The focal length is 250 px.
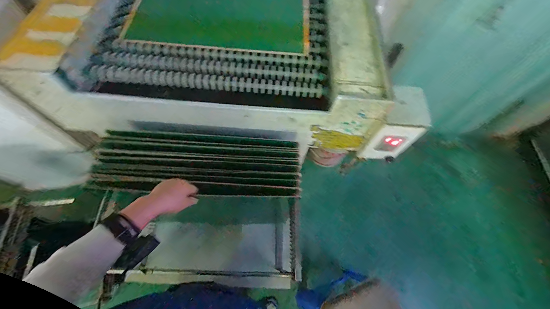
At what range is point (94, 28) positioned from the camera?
73.1cm

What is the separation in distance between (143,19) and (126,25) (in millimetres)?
160

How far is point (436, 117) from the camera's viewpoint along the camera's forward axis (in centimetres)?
161.1

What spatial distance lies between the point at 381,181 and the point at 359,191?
6.28 inches

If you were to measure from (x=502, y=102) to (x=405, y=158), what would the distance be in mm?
619

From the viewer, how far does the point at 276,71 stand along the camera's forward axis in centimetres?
73.0

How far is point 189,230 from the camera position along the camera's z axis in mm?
968

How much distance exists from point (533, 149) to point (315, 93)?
2196mm

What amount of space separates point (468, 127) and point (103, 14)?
2126 millimetres

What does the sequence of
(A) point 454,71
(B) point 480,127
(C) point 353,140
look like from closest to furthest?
(C) point 353,140 → (A) point 454,71 → (B) point 480,127

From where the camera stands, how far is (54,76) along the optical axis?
0.636 meters

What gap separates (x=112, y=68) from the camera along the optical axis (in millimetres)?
702

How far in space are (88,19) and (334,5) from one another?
2.432 feet

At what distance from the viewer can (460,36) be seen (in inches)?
46.86

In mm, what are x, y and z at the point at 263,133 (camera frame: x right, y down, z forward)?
(-35, -62, 717)

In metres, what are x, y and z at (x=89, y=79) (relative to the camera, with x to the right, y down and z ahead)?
(-0.531, -0.215, 0.704)

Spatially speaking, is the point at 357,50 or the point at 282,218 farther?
the point at 282,218

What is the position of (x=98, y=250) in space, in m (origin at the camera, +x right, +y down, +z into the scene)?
(-0.322, 0.175, 0.448)

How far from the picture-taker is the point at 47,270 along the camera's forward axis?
1.322 feet

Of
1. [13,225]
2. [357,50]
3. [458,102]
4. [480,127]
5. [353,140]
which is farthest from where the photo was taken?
[480,127]

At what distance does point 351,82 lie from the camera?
0.653 metres

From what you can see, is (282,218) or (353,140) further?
(282,218)

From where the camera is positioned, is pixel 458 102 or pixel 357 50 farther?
pixel 458 102
